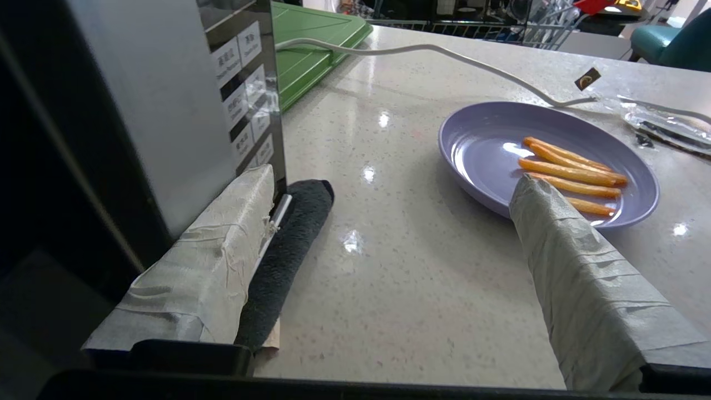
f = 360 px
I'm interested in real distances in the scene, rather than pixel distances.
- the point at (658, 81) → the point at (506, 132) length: 361 millimeters
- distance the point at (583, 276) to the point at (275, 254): 181 millimeters
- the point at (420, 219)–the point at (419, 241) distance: 24 millimeters
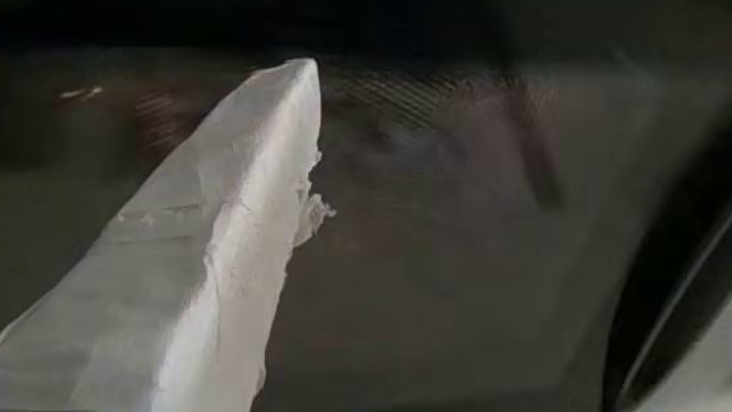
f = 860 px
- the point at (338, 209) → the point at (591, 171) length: 87 millimeters
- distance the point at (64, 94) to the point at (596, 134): 157 millimeters
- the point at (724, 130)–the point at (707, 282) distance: 74 millimeters
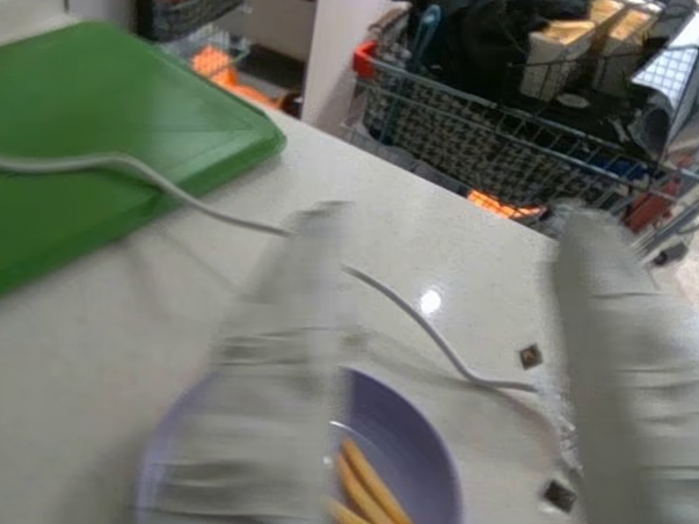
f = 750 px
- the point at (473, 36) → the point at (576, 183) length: 270 millimeters
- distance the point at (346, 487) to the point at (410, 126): 842 millimeters
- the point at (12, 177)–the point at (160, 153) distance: 125 millimeters
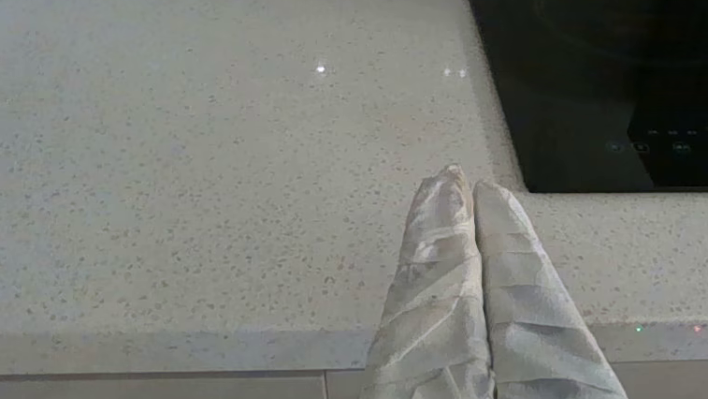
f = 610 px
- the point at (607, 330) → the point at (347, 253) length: 153 millimeters
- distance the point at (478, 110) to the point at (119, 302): 286 millimeters
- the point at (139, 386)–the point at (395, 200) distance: 184 millimeters
